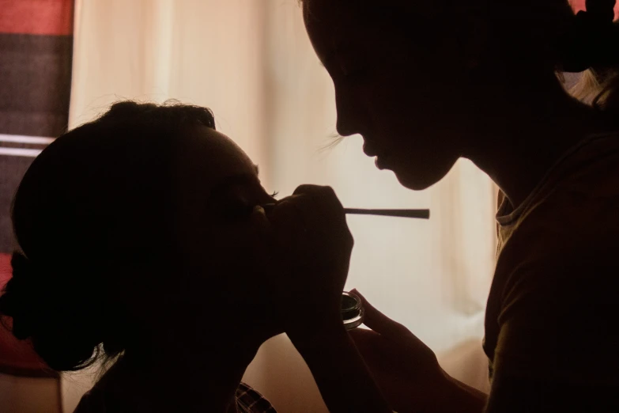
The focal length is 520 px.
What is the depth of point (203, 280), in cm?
43.3
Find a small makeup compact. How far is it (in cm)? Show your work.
Pixel: (351, 310)
Endpoints: (349, 293), (353, 327)
Span in pixels = √((353 − 349)² + (327 − 293)²) = 34 px
Physical span ≈ 3.3 cm
Depth = focal length × physical span ÷ span in pixels = 520 × 3.3 ÷ 34 = 50.5 cm
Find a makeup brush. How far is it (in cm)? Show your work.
Pixel: (378, 211)
Endpoints: (262, 206), (428, 214)
Span in pixels = √((428 − 262)² + (214 − 206)²) = 166 px
Physical span ≈ 16.1 cm
Depth = focal length × physical span ÷ span in pixels = 520 × 16.1 ÷ 166 = 50.4 cm
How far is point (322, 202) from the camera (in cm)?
43.4
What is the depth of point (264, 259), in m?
0.43
